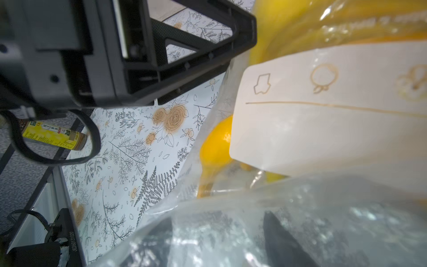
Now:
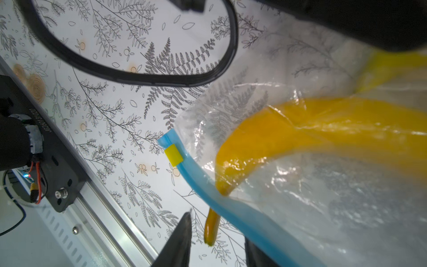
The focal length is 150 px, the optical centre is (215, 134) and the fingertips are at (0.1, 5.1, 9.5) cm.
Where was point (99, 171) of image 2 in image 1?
out of view
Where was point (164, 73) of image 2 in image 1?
[151, 189]
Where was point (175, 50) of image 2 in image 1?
[158, 173]
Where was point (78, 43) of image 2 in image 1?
[109, 178]
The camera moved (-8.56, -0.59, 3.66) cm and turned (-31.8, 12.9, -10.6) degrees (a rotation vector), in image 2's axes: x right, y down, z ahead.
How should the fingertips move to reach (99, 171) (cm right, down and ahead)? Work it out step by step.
Match in image 1: out of view, so can't triangulate
Depth ≈ 18.2 cm
Right of the camera ≈ -14.1 cm
Down from the camera ≈ 4.2 cm
From the fingertips = (right, down, depth) - fingertips = (-14.1, 4.2, 18.2) - (0.1, 5.1, 9.5) = (-14.2, -0.9, 8.7) cm
Between the fingers? no
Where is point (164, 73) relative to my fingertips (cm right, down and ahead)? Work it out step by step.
Match in image 1: (151, 189)
Lens distortion: small
Corrected for the turn = (151, 189) rotated by (31.8, -12.9, 10.6) degrees = (106, 87)
Shift in x = 106 - 164 = -58 px
Pixels from centre = 106 - 215 = -109 px
Depth = (focal length * move right - pixels from centre * move ahead) / shift = (150 * (-8.56) - (-109) * 3.66) / (-58) = (-1284 - (-398.94)) / (-58) = -885.06 / (-58) = 15.3 cm
Right of the camera ≈ -5.1 cm
Down from the camera ≈ -5.8 cm
From the fingertips = (right, down, depth) - fingertips = (-5.1, -5.8, 15.3) - (0.1, 5.1, 9.5) = (-5.2, -10.9, 5.8) cm
Between the fingers? no
